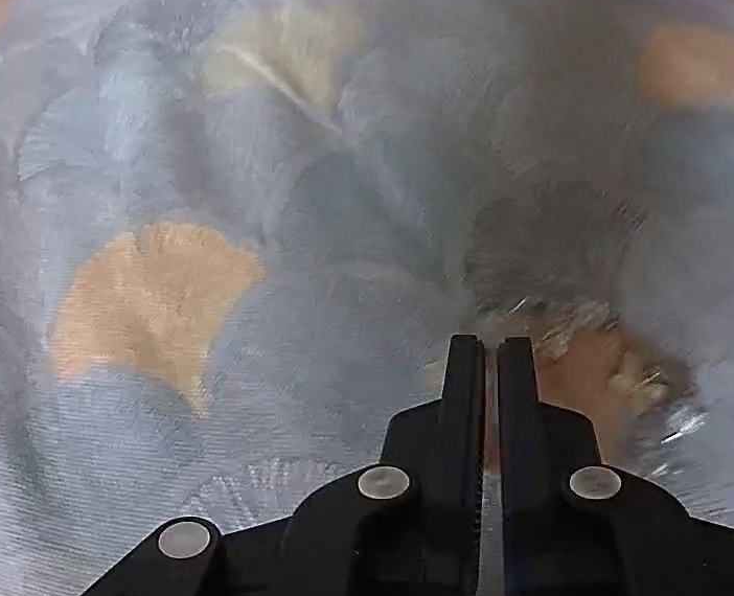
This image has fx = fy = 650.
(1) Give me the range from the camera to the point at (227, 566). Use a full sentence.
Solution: In this image, the depth of the point at (227, 566) is roughly 76 mm.
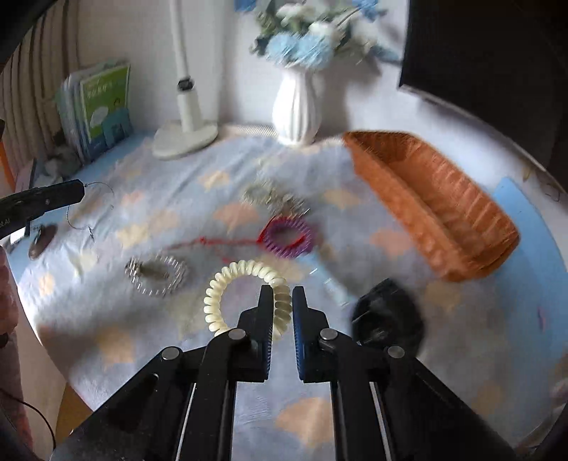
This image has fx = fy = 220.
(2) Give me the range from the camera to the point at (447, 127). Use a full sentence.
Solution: In this image, the depth of the point at (447, 127) is roughly 341 mm.
